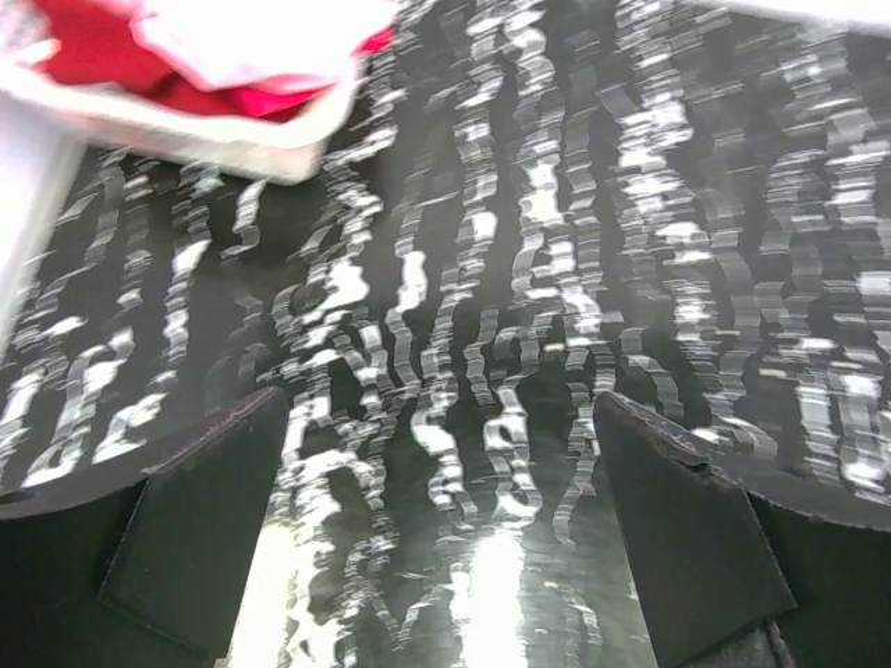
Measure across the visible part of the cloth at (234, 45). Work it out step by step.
Actual size ≈ 13.7 cm
Edges: (141, 45), (364, 45)
Size in the image = 364 − 141 = 223 px
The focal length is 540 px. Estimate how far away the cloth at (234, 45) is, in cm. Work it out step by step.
Depth = focal length × actual size / size in the image = 540 × 13.7 / 223 = 33.2 cm
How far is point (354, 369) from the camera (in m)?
0.408
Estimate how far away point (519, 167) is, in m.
0.486
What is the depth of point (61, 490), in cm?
8.0
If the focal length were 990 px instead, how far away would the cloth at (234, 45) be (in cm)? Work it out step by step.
Depth = focal length × actual size / size in the image = 990 × 13.7 / 223 = 60.8 cm
